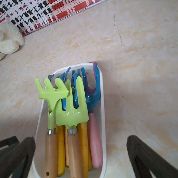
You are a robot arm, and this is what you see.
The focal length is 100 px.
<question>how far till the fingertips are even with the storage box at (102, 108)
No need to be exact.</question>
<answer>99 mm.</answer>
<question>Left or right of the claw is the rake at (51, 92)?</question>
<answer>Left.</answer>
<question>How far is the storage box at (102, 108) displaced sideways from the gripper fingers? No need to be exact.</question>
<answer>Right: 43 mm.</answer>
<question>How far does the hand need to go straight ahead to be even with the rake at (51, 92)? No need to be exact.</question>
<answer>129 mm.</answer>
